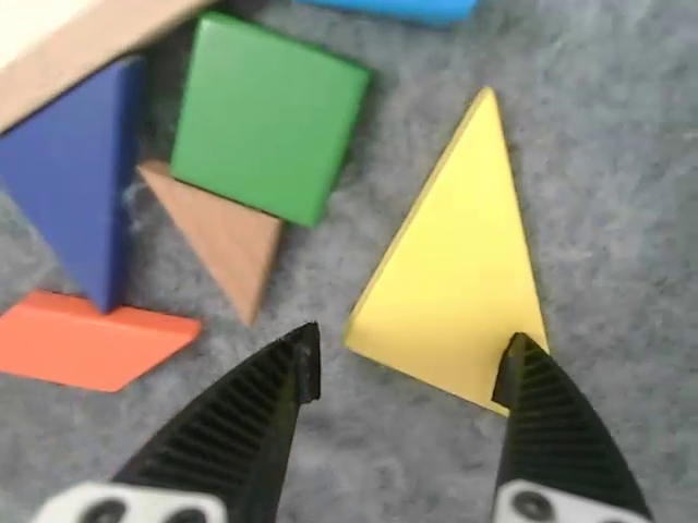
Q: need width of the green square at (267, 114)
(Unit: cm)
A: Approx. 3.7 cm
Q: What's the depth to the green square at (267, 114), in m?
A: Approx. 0.107 m
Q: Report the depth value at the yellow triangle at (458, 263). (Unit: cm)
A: Approx. 12.7 cm
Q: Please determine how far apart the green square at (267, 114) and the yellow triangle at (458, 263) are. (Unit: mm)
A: Approx. 60 mm
